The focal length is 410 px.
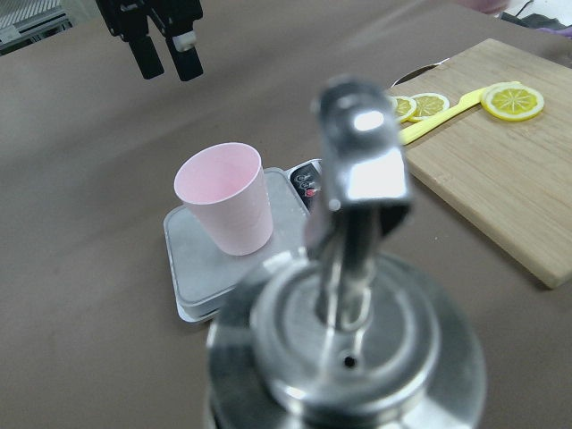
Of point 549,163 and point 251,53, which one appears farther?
point 251,53

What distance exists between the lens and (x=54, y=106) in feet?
2.862

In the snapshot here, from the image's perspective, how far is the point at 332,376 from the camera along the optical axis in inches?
4.69

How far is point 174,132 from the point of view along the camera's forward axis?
0.663 meters

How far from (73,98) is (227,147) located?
667 millimetres

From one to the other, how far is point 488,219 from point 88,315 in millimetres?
413

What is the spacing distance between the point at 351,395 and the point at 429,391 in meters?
0.026

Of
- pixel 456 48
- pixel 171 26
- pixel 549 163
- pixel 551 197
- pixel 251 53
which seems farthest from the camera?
pixel 251 53

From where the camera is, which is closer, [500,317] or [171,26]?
[500,317]

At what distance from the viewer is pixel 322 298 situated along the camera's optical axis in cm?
12.5

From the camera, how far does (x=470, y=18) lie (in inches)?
26.40

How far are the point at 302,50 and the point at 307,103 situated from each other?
0.182 m

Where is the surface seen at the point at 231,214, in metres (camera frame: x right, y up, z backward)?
(-0.045, -0.001, -0.333)

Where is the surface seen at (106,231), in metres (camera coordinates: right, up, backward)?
(-0.232, -0.023, -0.532)

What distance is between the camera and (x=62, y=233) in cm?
55.4

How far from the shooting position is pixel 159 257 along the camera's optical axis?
0.473 metres

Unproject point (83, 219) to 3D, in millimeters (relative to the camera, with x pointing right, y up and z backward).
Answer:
(-277, -8, -563)

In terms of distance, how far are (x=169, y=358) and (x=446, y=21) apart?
2.155ft

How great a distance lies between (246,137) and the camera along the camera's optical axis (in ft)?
1.969

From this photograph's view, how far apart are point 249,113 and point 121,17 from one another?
0.248 metres

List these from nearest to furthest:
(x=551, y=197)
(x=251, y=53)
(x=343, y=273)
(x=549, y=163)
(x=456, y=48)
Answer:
(x=343, y=273) < (x=551, y=197) < (x=549, y=163) < (x=456, y=48) < (x=251, y=53)

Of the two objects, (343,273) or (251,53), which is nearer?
(343,273)

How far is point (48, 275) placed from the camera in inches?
19.75
